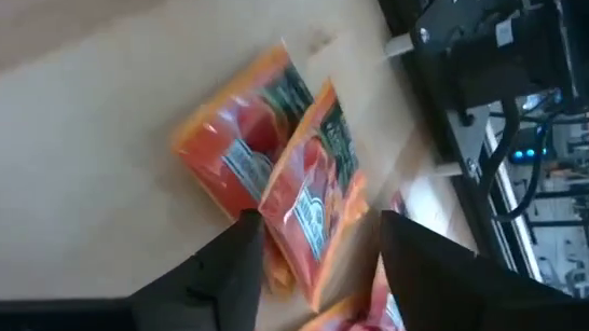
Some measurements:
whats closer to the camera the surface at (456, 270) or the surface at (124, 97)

The surface at (456, 270)

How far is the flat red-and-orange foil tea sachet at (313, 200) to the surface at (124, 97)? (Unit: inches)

2.9 inches

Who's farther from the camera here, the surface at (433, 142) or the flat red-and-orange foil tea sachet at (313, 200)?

The surface at (433, 142)

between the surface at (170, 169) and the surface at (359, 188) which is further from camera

The surface at (359, 188)

